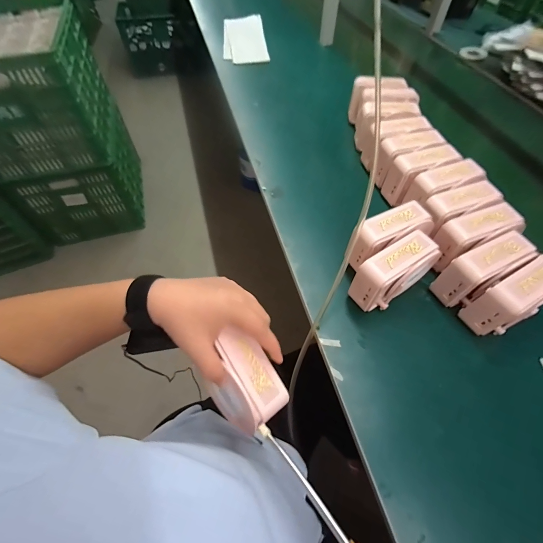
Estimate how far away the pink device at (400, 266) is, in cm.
45.7
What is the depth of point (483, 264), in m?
0.428
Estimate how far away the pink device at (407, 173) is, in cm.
57.6
